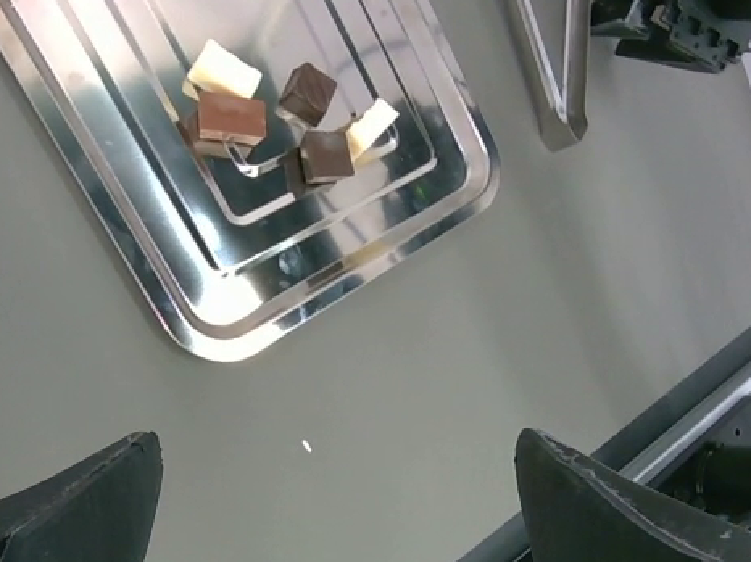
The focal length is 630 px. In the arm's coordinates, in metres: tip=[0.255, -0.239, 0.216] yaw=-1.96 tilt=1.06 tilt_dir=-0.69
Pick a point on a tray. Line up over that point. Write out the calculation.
Tray: pixel (213, 322)
Spot straight below the gripper: (162, 440)
Error right in the picture ≈ 0.025 m
Error up in the picture ≈ 0.064 m
Picture right, in the arm's axes = (cos(yaw), sin(yaw)) = (cos(-1.96), sin(-1.96)) = (-0.379, -0.925)
Picture up, in the arm's axes = (-sin(yaw), cos(yaw)) = (0.925, -0.379)
Move = error right × picture right + error up × picture up = 0.025 × (-0.379, -0.925) + 0.064 × (0.925, -0.379) = (0.050, -0.047) m
Goal = tip + move = (0.255, -0.239) + (0.050, -0.047) = (0.305, -0.286) m
Distance to move = √(0.050² + (-0.047)²) = 0.069 m
Lined up to begin with (within 0.02 m)? 0.069 ≥ 0.02, so no
